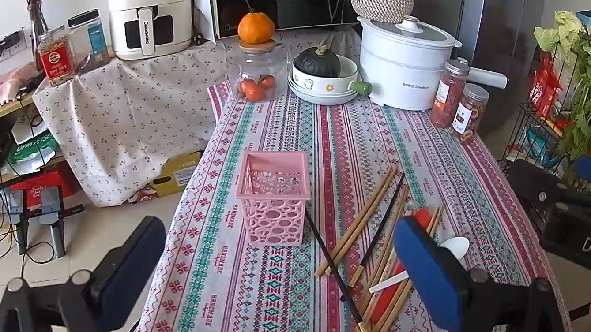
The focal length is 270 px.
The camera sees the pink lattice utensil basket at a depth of 268 mm.
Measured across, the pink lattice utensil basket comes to 73 mm.
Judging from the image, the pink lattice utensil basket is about 118 mm long.
